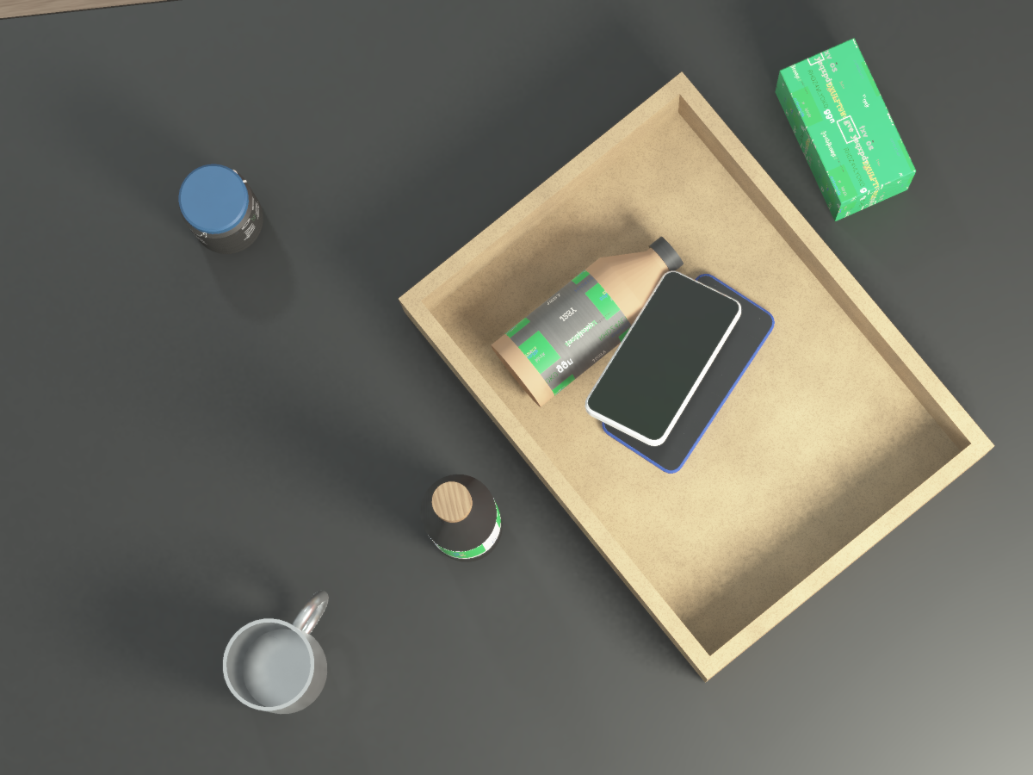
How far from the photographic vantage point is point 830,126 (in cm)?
257.3

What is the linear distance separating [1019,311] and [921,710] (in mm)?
344

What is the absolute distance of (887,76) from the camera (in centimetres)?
266.1

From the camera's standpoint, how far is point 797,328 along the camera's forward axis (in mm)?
2633

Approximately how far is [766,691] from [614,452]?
0.235 m

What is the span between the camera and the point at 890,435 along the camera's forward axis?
2619mm

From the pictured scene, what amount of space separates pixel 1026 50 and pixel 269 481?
0.737 metres

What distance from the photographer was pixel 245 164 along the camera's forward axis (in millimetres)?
2670

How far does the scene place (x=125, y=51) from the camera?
8.813ft

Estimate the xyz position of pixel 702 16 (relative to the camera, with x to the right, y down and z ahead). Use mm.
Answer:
(158, -316, 2673)

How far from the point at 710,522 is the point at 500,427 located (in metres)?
0.193

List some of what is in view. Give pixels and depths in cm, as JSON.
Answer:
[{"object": "mug", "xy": [278, 661], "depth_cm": 261.2}, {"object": "jar", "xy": [220, 208], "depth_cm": 256.2}]

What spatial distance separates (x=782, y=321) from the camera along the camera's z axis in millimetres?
2634

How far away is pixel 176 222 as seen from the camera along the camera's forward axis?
104.95 inches

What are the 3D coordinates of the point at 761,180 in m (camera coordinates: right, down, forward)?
(0.201, -0.170, 2.577)
